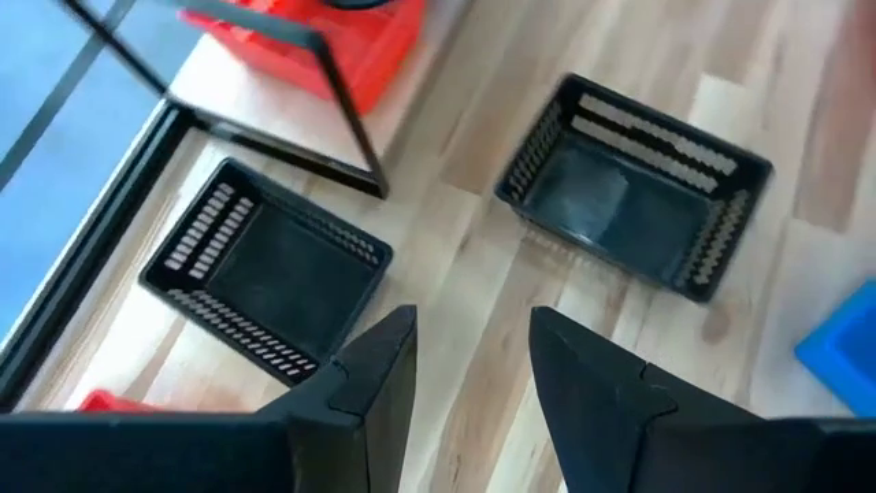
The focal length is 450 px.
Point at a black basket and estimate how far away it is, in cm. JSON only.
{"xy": [627, 182], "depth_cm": 36.1}
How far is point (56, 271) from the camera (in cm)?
36.7
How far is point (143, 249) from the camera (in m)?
0.386
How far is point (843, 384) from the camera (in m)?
0.292
